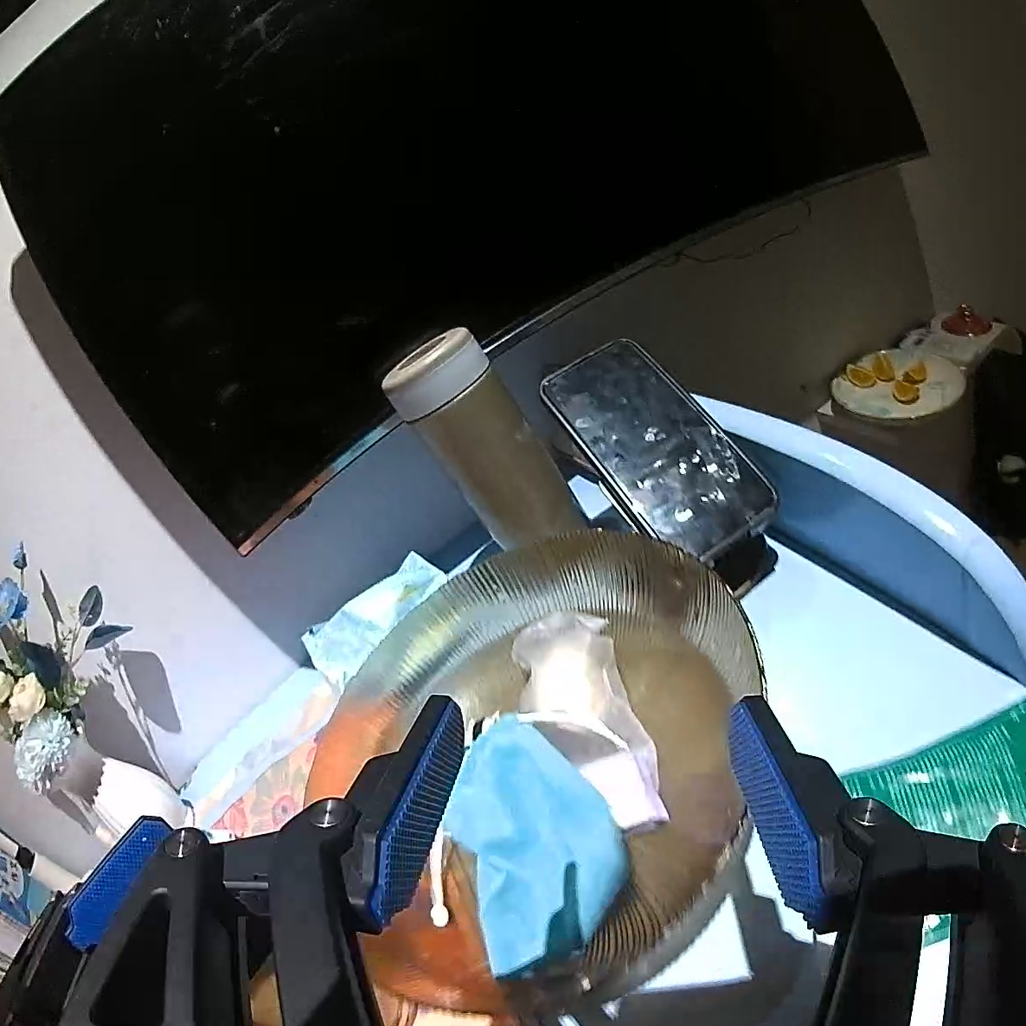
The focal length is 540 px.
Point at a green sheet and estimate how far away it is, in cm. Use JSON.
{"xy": [1002, 787], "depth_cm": 16.4}
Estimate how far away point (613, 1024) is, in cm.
17.7
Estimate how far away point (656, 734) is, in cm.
28.1
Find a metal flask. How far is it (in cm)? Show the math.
Pixel: (491, 441)
Opposite edges: (448, 474), (525, 421)
Size in the image = √((525 − 448)² + (474 − 421)²) = 93 px
Real size ≈ 6.3 cm
Depth = focal length × real size ÷ size in the image = 540 × 6.3 ÷ 93 = 36.6 cm
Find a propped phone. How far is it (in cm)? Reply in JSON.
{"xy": [664, 450], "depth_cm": 31.5}
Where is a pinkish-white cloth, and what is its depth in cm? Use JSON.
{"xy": [638, 787], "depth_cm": 24.9}
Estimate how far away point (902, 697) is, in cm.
23.2
